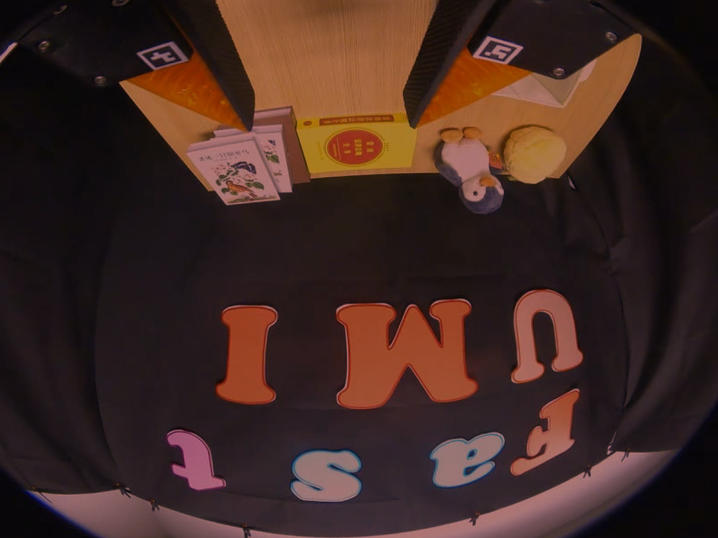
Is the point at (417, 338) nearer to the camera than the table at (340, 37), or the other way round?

When the table at (340, 37) and the point at (417, 338) are compared by distance to the camera, the closer is the table at (340, 37).

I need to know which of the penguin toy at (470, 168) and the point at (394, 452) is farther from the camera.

Of the penguin toy at (470, 168) and the point at (394, 452), the camera is farther from the point at (394, 452).

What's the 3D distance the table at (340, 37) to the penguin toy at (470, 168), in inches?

The actual distance between the table at (340, 37) and the penguin toy at (470, 168) is close to 16.5 inches.

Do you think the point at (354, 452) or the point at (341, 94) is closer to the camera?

Of the point at (354, 452) and the point at (341, 94), the one in front from the camera's view is the point at (341, 94).

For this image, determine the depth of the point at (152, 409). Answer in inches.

The camera sees the point at (152, 409) at a depth of 26.3 inches.

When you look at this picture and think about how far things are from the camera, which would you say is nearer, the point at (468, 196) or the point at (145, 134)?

Of the two, the point at (468, 196) and the point at (145, 134), the one nearest the camera is the point at (468, 196).

